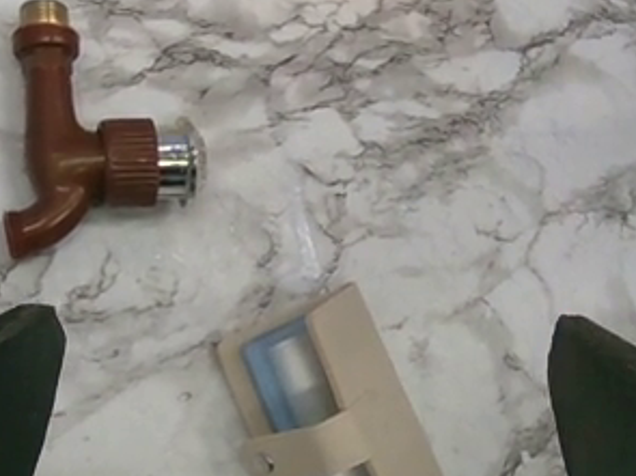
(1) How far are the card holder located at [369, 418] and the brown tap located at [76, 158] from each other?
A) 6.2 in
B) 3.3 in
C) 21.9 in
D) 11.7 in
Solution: A
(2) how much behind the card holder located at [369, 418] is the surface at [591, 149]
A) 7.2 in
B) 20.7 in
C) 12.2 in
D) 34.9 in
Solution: A
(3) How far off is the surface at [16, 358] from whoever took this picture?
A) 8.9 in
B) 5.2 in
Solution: B
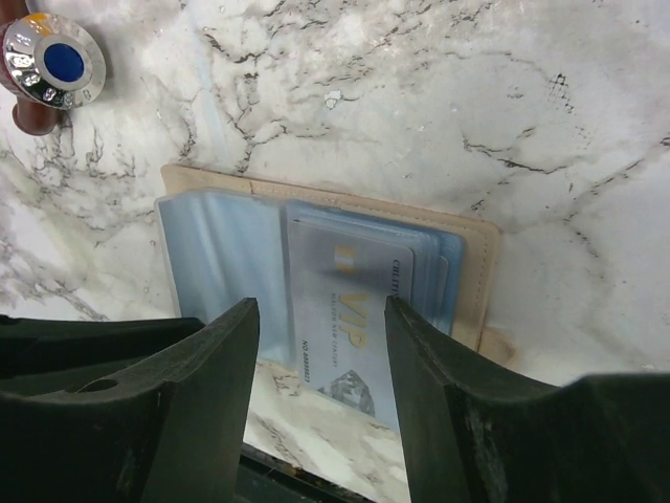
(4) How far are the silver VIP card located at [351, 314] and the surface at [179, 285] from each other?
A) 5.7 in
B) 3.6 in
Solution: B
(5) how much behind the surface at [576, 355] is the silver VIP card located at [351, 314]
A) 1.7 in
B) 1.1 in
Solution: B
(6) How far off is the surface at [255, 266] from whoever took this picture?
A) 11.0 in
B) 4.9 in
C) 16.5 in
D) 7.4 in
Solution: D
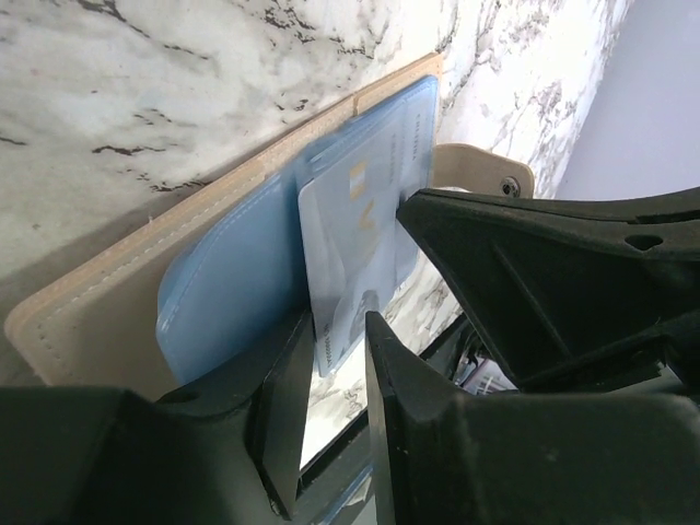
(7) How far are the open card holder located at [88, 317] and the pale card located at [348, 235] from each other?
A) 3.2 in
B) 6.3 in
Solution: A
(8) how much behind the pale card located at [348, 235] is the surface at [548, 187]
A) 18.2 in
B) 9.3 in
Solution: A
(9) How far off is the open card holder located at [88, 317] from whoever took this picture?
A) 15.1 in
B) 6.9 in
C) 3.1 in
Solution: C
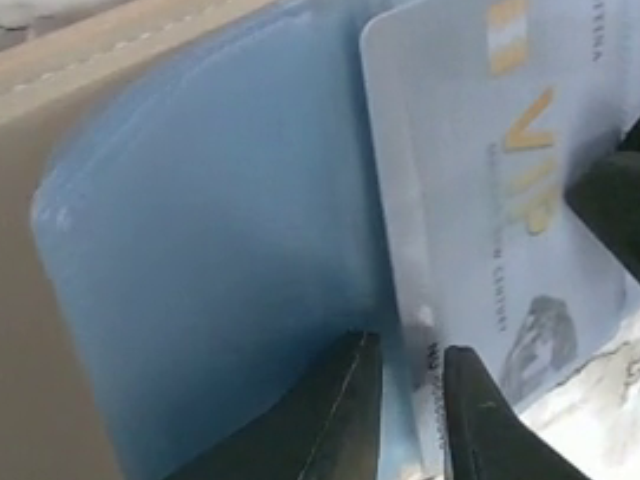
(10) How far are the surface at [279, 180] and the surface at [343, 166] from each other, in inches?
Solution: 0.4 in
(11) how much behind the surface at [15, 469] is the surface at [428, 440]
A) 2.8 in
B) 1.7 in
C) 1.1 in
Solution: B
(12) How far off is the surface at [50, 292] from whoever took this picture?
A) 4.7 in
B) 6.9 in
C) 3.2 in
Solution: A
